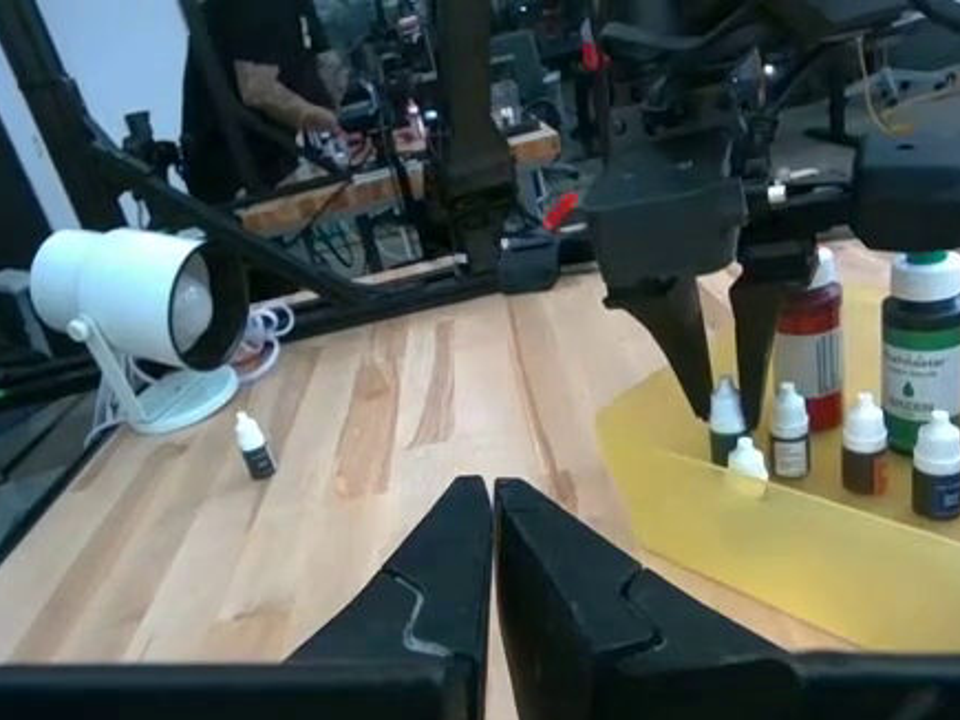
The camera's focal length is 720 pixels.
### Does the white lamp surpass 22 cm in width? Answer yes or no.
No.

